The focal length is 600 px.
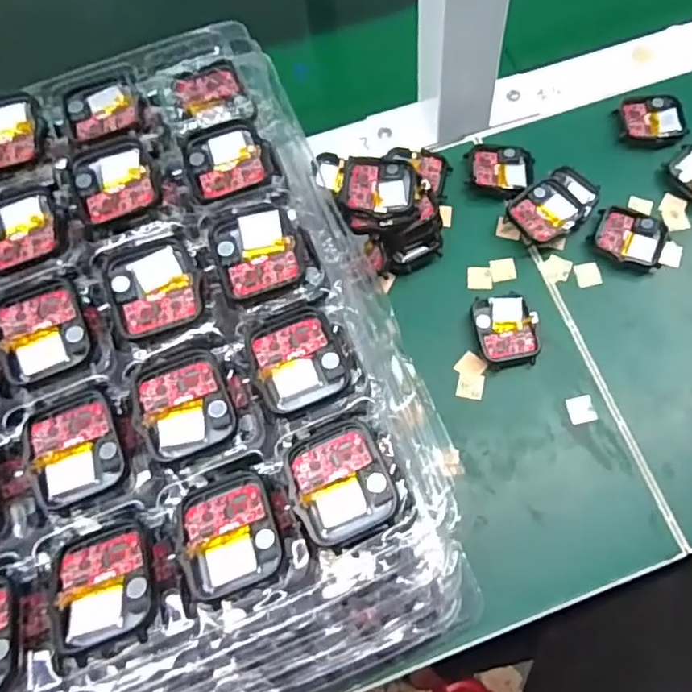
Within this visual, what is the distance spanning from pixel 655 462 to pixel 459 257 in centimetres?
17.3

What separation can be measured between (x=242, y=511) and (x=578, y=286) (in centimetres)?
25.1

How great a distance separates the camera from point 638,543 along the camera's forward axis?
1.024 ft

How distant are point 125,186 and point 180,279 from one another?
0.184 ft

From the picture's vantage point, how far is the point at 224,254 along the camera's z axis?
0.278m

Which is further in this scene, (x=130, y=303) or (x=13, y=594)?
(x=130, y=303)

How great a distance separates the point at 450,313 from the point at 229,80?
18.3 centimetres

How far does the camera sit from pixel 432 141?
1.373 ft

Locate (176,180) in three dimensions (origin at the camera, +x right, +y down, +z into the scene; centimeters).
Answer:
(-8.1, -8.1, 30.5)

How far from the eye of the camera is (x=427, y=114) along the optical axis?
42.2cm

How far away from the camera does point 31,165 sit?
31.7 cm

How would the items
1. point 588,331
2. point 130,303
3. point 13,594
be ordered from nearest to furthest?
1. point 13,594
2. point 130,303
3. point 588,331

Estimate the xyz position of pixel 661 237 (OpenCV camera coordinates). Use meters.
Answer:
(0.206, -0.070, 0.368)

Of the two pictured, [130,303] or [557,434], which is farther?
[557,434]

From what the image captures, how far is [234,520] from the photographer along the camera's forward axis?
0.239 metres

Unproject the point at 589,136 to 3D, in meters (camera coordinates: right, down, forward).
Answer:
(0.174, -0.148, 0.409)

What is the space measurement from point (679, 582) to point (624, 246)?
1.146 feet

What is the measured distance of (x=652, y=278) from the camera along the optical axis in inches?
14.45

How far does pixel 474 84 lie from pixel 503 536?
0.275 metres

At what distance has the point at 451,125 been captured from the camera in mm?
399

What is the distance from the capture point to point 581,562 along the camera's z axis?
1.028ft

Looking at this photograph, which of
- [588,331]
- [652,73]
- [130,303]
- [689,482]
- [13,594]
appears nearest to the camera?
[13,594]
